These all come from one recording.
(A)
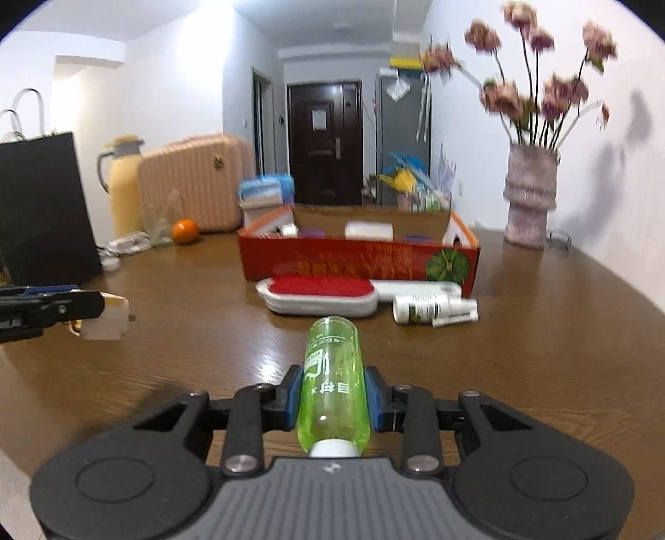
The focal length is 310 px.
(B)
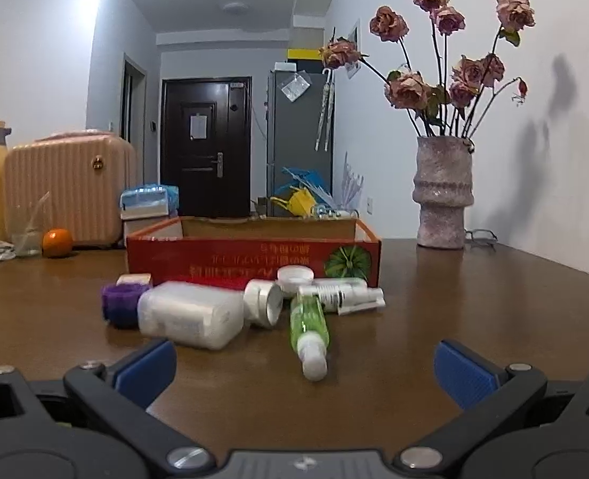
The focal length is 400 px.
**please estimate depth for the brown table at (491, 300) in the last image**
The brown table at (491, 300) in the last image sits about 46 cm away.

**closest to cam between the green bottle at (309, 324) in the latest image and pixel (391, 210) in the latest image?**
I'd say the green bottle at (309, 324) in the latest image.

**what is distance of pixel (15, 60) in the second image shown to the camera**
About 248 cm.

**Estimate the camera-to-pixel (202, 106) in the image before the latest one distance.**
That's 236 cm.

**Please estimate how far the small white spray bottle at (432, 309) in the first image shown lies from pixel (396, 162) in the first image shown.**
Roughly 288 cm in a straight line.

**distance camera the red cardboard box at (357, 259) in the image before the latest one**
39 cm or so.

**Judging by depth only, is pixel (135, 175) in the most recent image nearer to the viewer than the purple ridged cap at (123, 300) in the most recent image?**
no

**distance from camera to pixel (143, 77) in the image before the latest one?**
Estimated at 219 cm.

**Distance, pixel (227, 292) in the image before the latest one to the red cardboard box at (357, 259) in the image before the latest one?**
Estimated: 18 cm.

